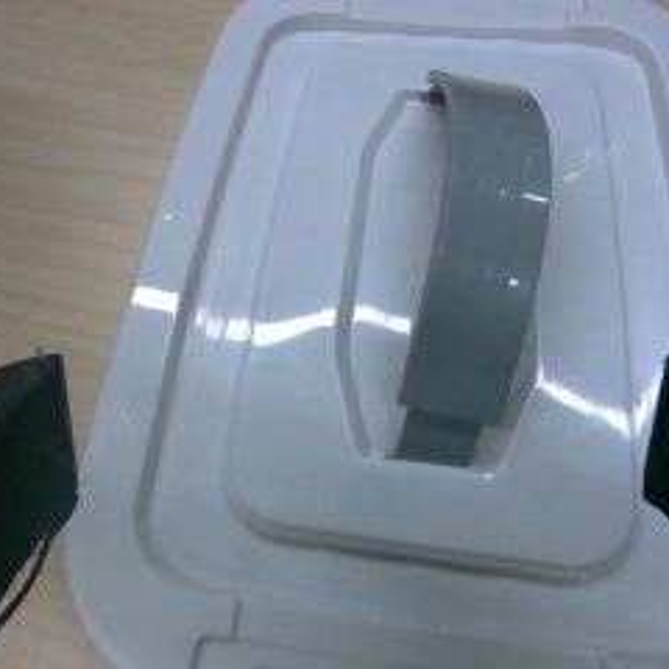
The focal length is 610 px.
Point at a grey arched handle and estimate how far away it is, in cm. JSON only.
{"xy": [491, 218], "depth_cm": 13.3}
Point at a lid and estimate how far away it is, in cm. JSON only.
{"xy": [280, 547], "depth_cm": 15.0}
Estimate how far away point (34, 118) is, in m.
0.223
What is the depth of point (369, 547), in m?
0.149
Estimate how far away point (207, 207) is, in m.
0.187
